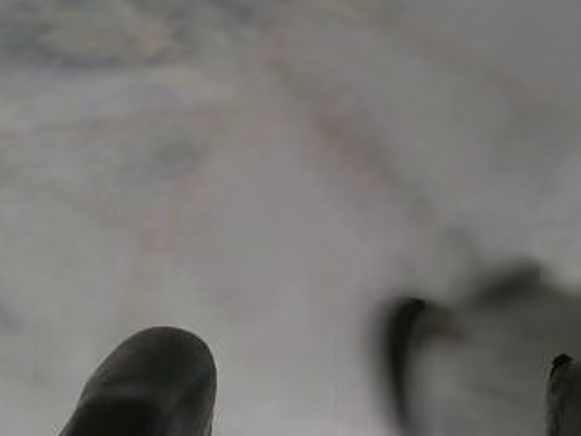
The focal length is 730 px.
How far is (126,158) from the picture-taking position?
64.1cm

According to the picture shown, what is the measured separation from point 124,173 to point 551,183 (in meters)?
0.360

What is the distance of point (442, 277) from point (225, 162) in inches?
8.16

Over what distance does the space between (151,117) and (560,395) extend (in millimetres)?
573

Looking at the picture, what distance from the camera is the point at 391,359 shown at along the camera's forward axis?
61.1 cm

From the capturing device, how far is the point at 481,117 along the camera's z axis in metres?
0.610

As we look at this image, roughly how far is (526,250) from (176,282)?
297 millimetres

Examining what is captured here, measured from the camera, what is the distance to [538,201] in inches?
23.75

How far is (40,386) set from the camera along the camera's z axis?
2.117 ft

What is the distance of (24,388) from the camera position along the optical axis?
64.7cm

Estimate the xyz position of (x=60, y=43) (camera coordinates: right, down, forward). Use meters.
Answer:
(-0.196, -0.147, 0.651)

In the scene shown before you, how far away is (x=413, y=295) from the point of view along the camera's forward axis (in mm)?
611

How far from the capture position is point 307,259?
62.1 cm

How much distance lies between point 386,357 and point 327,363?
0.166ft

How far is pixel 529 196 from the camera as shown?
0.604m

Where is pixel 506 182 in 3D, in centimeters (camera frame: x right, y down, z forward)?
(18.0, -2.9, 60.6)

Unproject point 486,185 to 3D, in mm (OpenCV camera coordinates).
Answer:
(164, -26, 608)

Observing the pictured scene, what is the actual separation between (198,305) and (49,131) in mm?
198
